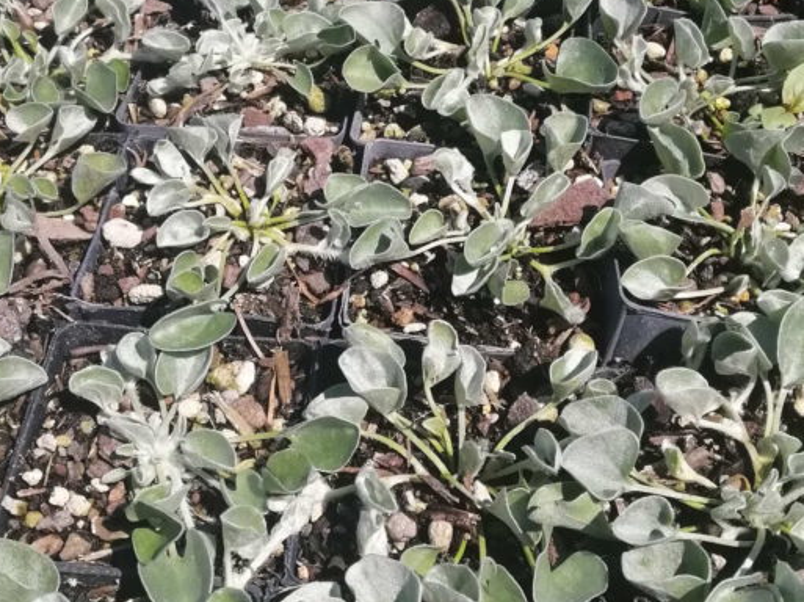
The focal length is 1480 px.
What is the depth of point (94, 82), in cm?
34.3
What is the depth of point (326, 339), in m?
0.31
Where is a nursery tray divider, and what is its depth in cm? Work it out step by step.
Position in the image: (41, 406)
Opposite edges: (0, 535), (82, 322)
Size in the image = √((82 - 0)² + (535 - 322)²) = 228 px
True size ≈ 4.8 cm
Distance from the camera = focal length × true size / size in the image = 1480 × 4.8 / 228 = 31.2 cm
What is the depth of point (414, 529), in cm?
28.6
